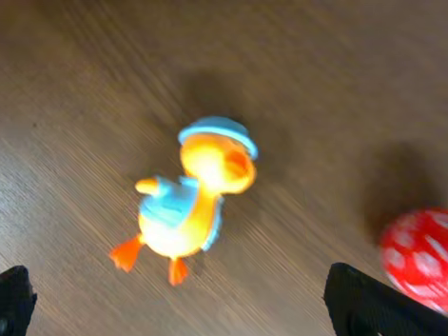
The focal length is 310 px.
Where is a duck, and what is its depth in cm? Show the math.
Position in the image: (180, 206)
Edge pixels: (151, 249), (235, 121)
Span in the image = √((235 - 151)² + (249 - 121)²) = 153 px
Actual span ≈ 10.6 cm
Depth = focal length · actual span / span in the image = 310 · 10.6 / 153 = 21.5 cm
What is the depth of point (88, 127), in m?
0.258
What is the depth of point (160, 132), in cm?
25.4
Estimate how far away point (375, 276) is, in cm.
24.1
